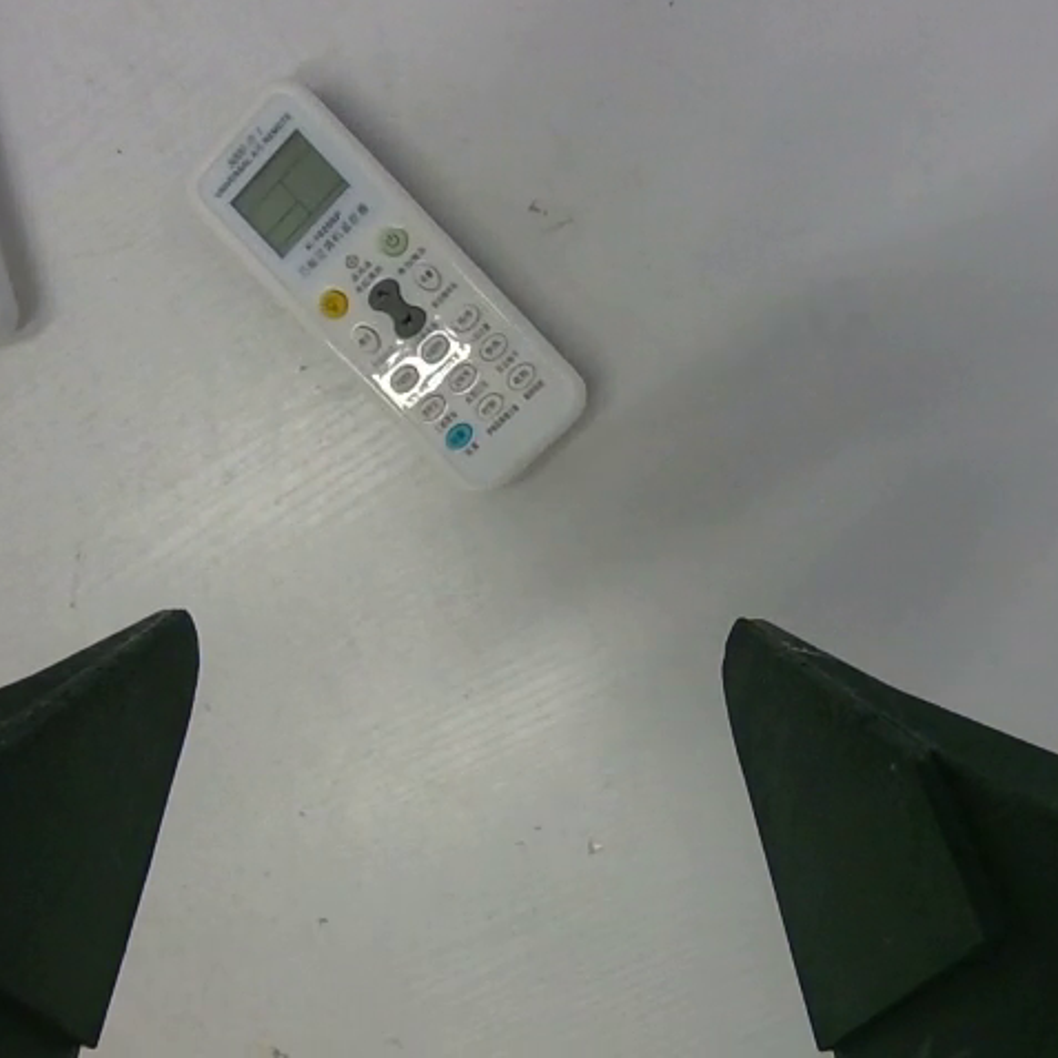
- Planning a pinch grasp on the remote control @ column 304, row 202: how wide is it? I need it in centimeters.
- About 4.6 centimeters.
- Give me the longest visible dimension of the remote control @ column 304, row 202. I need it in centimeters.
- About 12.9 centimeters.
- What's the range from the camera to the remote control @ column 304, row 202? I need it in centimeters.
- About 25.4 centimeters.
